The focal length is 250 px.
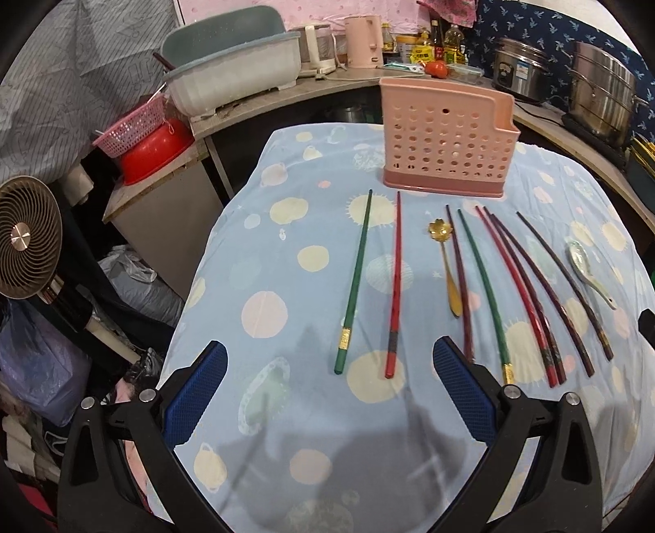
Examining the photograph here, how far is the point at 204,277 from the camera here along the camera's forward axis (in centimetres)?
27.4

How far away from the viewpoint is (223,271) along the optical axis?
273mm

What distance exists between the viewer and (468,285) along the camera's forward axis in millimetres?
224

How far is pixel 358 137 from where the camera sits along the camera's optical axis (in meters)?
0.429

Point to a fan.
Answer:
(24, 242)

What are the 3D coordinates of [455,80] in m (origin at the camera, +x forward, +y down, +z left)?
(0.721, -0.756, -0.521)

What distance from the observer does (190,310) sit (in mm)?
246

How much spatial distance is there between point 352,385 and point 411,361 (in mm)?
52

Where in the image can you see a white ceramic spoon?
(585,264)

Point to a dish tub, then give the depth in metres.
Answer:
[229, 78], 0.496 metres

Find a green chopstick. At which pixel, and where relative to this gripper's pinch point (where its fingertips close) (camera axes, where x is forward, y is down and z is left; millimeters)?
(353,282), offset (113, -19, -25)

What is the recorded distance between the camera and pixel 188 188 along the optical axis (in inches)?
23.63

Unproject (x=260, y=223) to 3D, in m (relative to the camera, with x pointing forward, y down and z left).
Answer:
(0.313, -0.055, 0.086)

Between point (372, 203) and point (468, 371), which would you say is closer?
point (468, 371)

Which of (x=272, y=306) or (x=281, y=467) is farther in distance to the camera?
(x=272, y=306)

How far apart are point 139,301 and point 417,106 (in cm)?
89.2

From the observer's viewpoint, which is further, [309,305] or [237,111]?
[237,111]

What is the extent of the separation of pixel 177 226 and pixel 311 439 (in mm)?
706

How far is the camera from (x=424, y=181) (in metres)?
0.313

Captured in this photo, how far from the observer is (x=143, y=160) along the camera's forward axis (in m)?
0.547

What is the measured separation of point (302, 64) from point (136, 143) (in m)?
0.636

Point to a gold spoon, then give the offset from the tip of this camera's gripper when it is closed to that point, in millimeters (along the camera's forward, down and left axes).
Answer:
[453,299], offset (85, -3, -118)

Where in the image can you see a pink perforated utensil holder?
(446,143)
